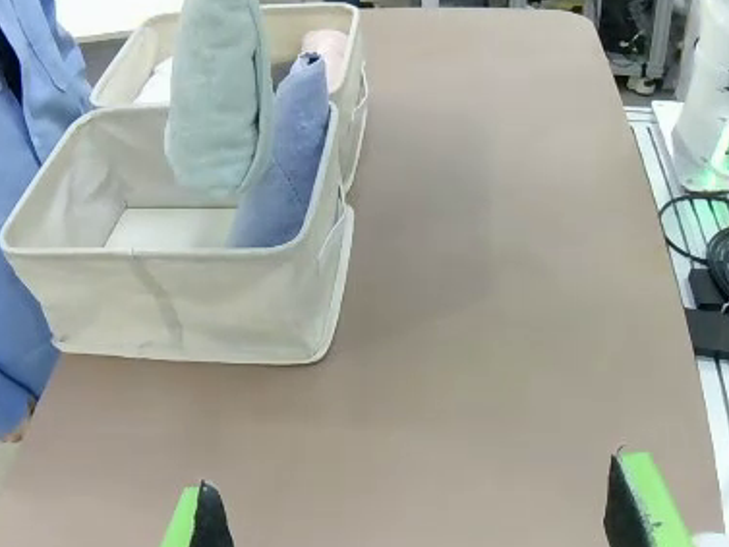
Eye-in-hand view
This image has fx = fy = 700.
Roughly how far is the spot at pixel (174,159) from the spot at pixel (641,91) in the actual scene? I need it in centimeters.
=> 251
How far does the camera sit from the spot at pixel (246,84)? I need it in centimeters.
=> 45
Looking at this photo, what's the depth of the spot at pixel (372,20)? I need it in centimeters.
=> 109
How much farther from the viewer is the spot at pixel (178,374) than the spot at pixel (432,472)? I need it in centimeters.
=> 8
please estimate depth for the spot at pixel (658,317)
I need it in centimeters.
=> 62
